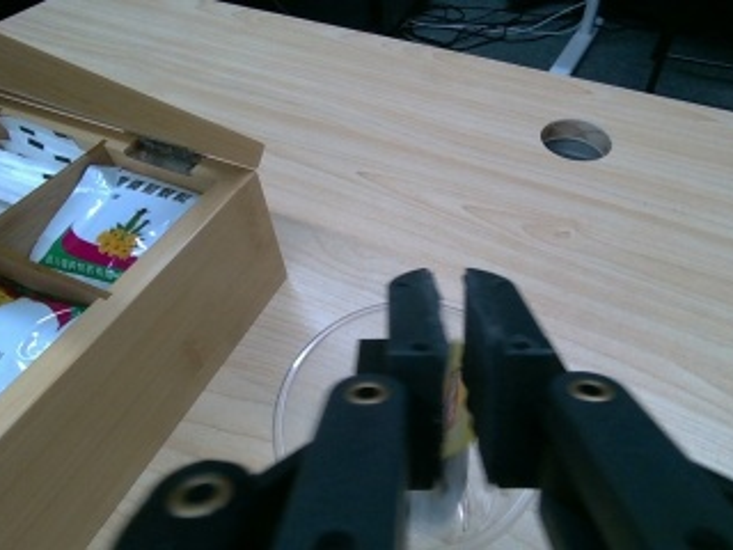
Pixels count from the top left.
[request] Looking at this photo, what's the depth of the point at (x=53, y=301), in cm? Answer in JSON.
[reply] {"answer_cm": 20}
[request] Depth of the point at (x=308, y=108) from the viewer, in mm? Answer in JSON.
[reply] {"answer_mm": 387}
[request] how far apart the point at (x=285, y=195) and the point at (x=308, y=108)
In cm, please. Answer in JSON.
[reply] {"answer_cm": 10}
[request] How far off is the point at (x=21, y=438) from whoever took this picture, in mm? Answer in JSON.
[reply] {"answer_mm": 160}
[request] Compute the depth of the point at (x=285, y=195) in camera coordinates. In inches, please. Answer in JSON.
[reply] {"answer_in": 13}
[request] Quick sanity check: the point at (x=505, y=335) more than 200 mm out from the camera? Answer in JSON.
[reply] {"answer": false}
